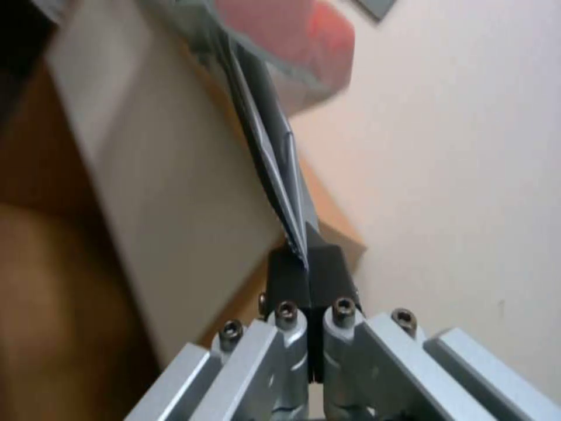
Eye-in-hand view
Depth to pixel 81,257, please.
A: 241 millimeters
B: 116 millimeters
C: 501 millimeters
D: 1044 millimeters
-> C
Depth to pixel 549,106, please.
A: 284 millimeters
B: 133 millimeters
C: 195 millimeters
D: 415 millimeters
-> D
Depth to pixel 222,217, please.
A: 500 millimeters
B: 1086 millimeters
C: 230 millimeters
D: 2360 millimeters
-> C
